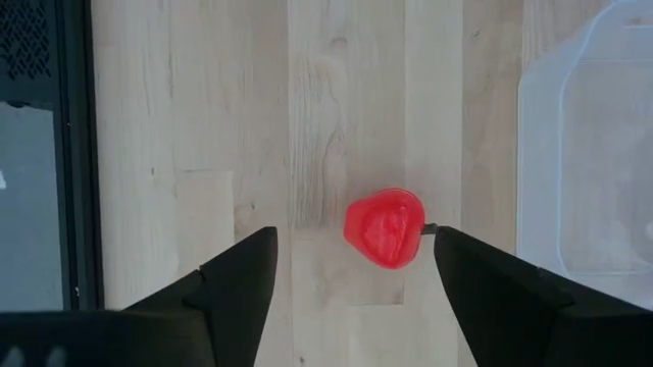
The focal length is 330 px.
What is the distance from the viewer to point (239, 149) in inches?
10.35

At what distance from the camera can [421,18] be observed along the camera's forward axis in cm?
25.5

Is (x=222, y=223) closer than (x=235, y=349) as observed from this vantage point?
No

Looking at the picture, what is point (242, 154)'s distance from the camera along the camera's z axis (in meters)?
0.263

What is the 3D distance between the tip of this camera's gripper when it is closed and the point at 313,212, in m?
0.159

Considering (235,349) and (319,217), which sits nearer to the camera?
(235,349)

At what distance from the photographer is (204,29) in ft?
0.838

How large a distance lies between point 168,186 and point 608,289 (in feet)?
1.199

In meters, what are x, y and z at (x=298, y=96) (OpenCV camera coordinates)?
(-0.024, -0.071, 0.260)

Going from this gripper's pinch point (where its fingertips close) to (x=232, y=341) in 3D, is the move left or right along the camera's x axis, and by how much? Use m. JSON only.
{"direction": "left", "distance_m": 0.031}

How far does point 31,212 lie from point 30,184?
0.023 metres

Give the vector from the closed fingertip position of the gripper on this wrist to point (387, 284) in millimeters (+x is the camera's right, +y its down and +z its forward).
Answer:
(37, 61, 161)

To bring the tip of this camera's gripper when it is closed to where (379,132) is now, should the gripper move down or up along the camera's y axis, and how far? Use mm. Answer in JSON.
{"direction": "up", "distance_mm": 62}

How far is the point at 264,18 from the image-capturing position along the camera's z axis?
25.5cm

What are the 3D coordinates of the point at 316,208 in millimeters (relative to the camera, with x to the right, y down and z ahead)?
(-10, 17, 267)

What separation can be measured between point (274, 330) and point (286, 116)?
0.573 ft

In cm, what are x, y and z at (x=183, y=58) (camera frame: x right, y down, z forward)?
(-11.4, -10.0, 25.7)

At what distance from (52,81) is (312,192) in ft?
0.690

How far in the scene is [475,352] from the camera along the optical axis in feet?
0.278

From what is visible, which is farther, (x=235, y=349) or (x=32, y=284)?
(x=32, y=284)

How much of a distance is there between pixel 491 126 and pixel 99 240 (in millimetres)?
328

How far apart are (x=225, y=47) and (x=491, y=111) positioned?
21.4 cm

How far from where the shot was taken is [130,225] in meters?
0.268

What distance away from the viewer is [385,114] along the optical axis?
26.1cm

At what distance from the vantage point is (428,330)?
0.868 ft
